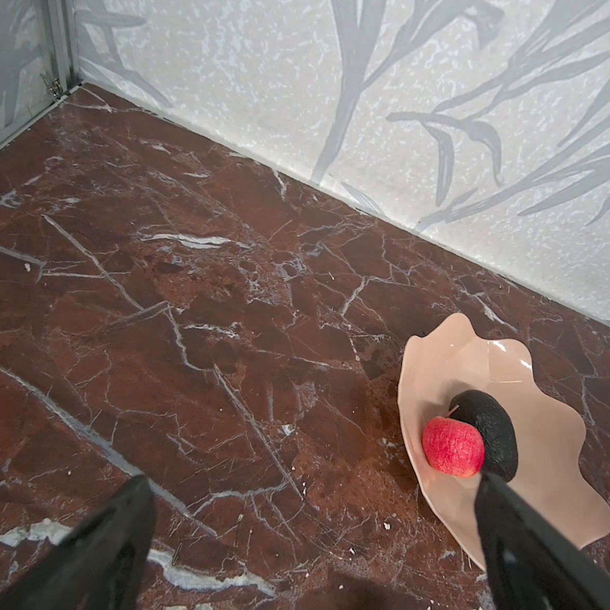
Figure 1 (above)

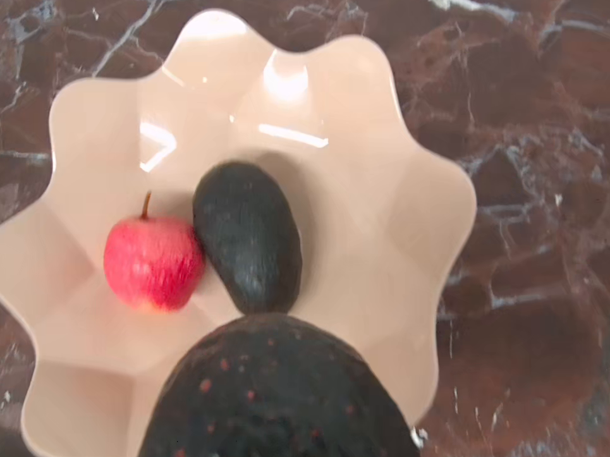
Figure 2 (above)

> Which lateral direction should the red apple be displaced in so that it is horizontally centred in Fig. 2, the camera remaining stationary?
right
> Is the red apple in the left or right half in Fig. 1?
right
